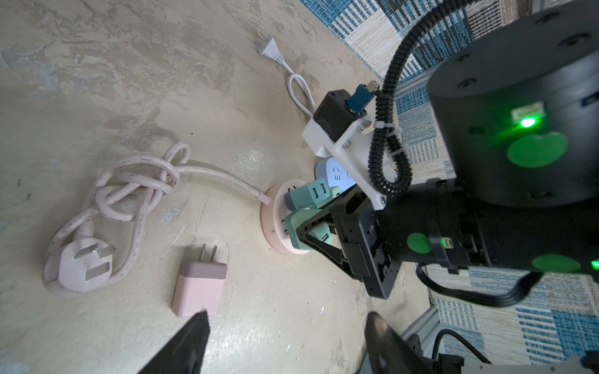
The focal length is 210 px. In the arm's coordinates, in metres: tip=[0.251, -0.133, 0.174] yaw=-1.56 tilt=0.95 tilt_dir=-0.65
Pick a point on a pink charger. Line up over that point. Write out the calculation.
Pink charger: at (200, 281)
Spot straight below the gripper: (185, 266)
Offset right in the image ≈ 0.014 m
Offset up in the image ≈ -0.013 m
Image right, in the arm's axes = (cos(yaw), sin(yaw)) = (cos(-1.56), sin(-1.56)) = (0.011, -1.000)
Image up, in the arm's axes = (-sin(yaw), cos(yaw)) = (1.000, 0.011)
Move = offset right × image right + offset up × image up = 0.014 × (0.011, -1.000) + (-0.013) × (1.000, 0.011) = (-0.013, -0.014) m
Target = tip + move = (0.251, -0.133) + (-0.013, -0.014) = (0.238, -0.147) m
Distance to move = √((-0.013)² + (-0.014)²) = 0.019 m
Lined up before the move (within 0.02 m)? 0.019 < 0.02, so yes
